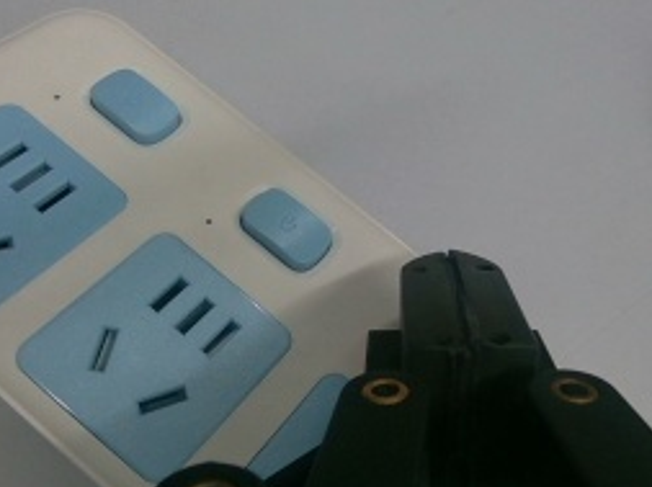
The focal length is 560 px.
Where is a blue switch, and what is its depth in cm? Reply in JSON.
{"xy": [130, 101], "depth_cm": 11.5}
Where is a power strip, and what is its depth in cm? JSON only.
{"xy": [137, 266], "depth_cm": 10.3}
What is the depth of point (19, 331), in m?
0.09
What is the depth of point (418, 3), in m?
0.20
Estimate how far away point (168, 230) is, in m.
0.11
